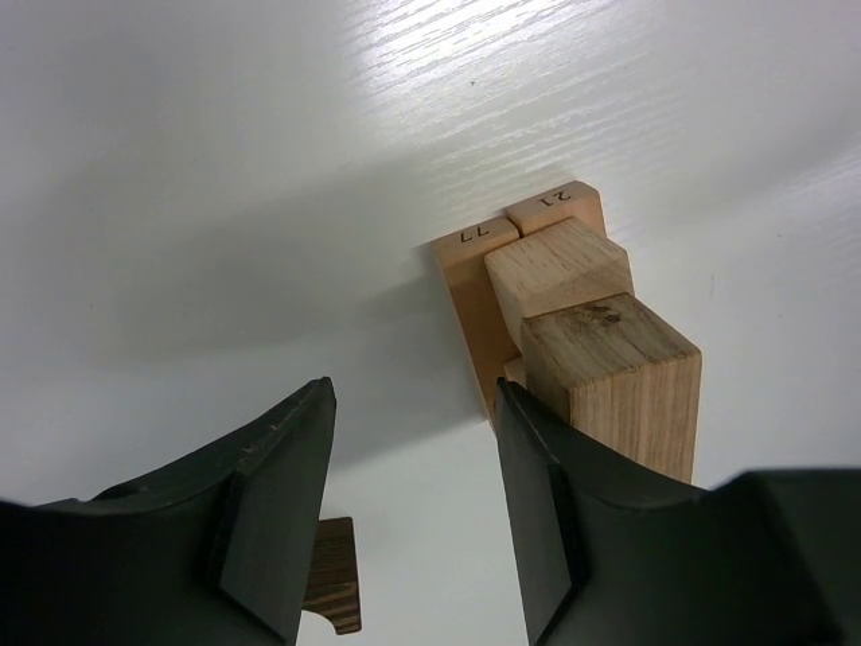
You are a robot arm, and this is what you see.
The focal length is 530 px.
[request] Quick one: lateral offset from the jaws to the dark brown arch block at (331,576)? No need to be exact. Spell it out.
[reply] left by three centimetres
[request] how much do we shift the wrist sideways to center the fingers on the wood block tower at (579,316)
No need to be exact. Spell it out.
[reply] right by four centimetres
